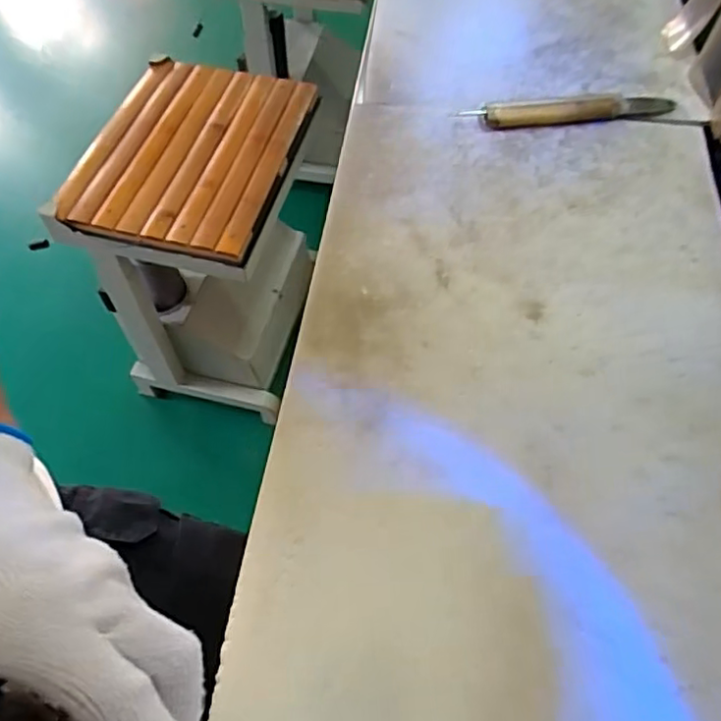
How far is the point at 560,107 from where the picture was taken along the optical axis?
520 millimetres

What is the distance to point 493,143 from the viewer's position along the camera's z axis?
51.3cm

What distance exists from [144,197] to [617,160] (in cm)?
62.6

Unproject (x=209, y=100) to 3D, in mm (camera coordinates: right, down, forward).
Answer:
(-234, -403, 963)

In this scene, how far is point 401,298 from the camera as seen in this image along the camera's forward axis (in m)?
0.426

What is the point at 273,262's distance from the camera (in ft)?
3.746

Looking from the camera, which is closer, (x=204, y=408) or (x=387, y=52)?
(x=387, y=52)

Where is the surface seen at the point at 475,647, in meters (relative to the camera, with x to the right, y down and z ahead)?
(0.057, 0.142, 0.307)

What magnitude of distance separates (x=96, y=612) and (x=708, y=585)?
29.9 cm

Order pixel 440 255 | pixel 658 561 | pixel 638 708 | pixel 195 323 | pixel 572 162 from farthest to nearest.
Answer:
pixel 195 323 → pixel 572 162 → pixel 440 255 → pixel 658 561 → pixel 638 708

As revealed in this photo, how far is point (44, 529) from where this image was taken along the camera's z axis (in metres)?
0.275

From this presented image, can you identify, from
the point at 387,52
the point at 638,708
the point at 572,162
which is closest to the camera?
the point at 638,708

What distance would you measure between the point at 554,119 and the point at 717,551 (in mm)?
362

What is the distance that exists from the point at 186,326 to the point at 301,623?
798 millimetres

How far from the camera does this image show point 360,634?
0.314 meters

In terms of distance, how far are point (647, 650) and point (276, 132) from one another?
803 millimetres

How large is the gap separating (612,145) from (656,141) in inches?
1.46

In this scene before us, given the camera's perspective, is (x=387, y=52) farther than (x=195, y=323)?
No

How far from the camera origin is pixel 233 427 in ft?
4.020

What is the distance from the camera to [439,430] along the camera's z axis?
0.368 meters

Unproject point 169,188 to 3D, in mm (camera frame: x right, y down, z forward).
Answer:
(-266, -240, 865)

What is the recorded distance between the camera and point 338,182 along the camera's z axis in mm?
493

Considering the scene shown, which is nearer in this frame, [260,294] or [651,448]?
[651,448]
